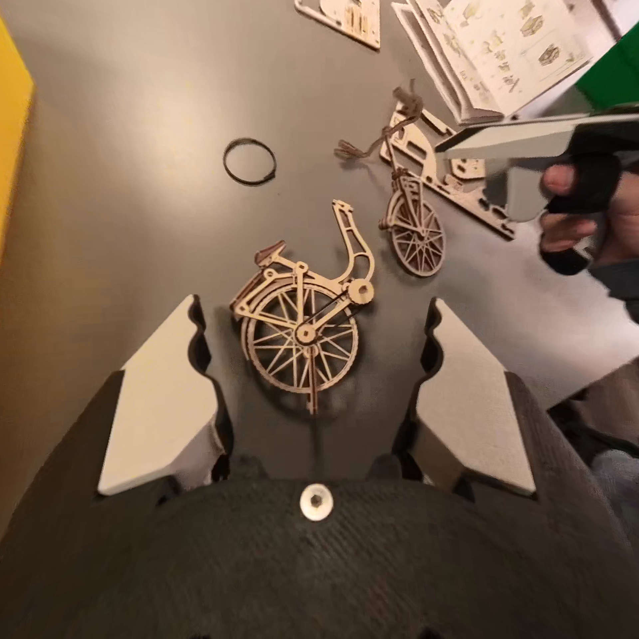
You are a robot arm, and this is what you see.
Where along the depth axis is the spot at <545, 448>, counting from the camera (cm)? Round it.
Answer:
About 6 cm
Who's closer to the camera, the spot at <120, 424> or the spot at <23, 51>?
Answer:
The spot at <120, 424>
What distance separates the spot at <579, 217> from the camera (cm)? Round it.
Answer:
About 20 cm
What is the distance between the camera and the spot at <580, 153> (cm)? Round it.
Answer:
About 16 cm
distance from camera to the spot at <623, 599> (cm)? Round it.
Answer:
About 4 cm
